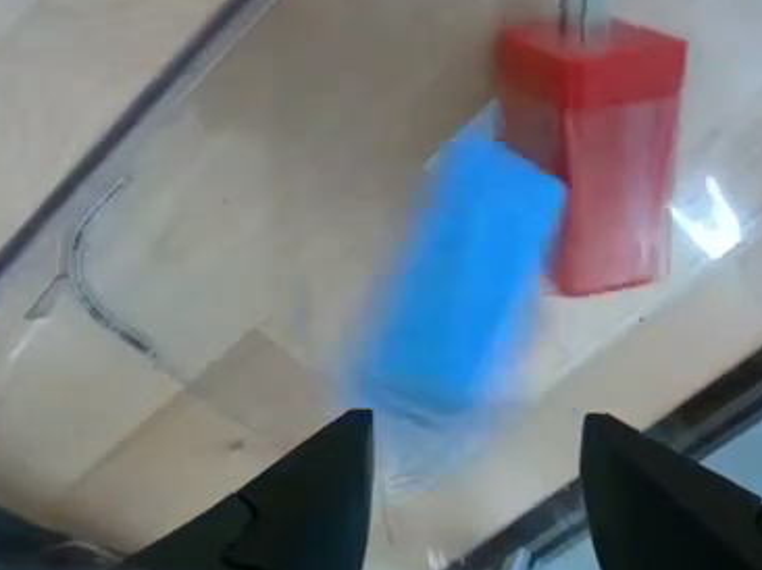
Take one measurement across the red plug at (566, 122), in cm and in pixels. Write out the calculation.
Real size: about 4.3 cm
Endpoints: (500, 122), (677, 122)
Apparent size = 677 - 500 = 177 px
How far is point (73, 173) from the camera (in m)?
0.170
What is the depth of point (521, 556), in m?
0.281
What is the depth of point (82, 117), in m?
0.164
